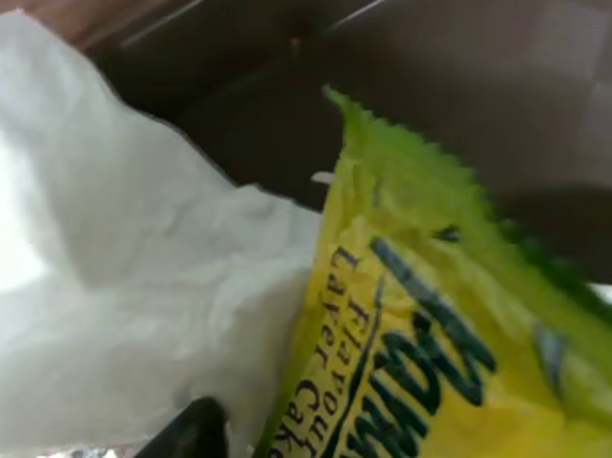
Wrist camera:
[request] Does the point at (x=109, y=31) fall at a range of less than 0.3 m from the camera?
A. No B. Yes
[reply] B. Yes
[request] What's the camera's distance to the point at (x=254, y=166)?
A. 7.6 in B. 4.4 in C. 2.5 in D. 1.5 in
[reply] B. 4.4 in
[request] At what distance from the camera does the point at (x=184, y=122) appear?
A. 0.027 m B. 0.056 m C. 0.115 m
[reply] C. 0.115 m
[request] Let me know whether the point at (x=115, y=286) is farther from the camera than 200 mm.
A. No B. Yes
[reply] A. No
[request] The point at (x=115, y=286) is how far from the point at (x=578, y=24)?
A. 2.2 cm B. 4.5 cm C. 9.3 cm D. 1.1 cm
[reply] C. 9.3 cm
